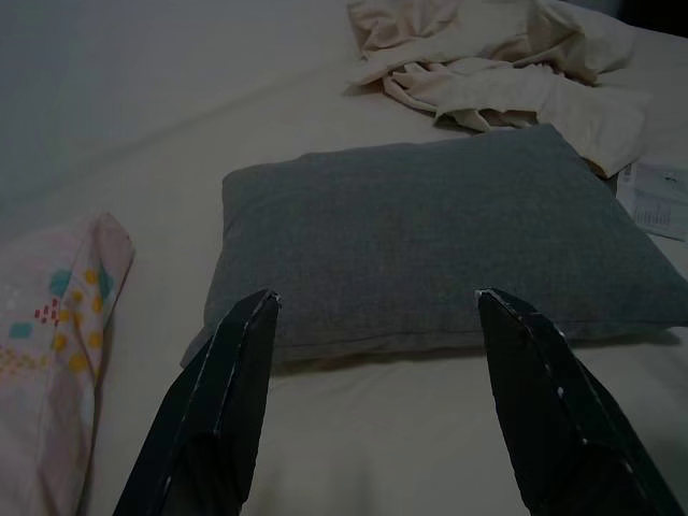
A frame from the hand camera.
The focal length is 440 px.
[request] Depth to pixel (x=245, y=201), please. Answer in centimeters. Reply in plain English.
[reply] Maybe 43.6 cm.
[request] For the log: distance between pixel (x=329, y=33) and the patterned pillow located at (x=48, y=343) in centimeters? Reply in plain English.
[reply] Roughly 74.4 cm.
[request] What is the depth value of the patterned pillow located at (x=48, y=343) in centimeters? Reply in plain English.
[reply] Depth: 36.6 cm.
